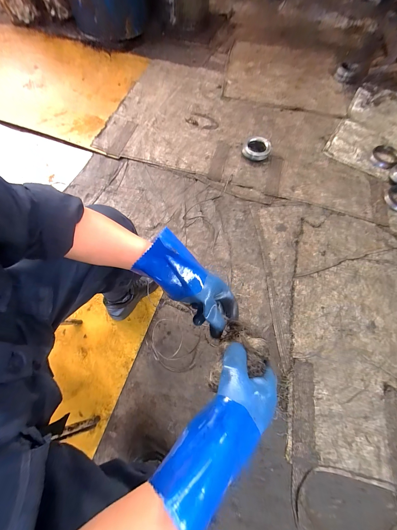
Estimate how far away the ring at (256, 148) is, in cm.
111.5
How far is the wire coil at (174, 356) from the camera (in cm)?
74.9
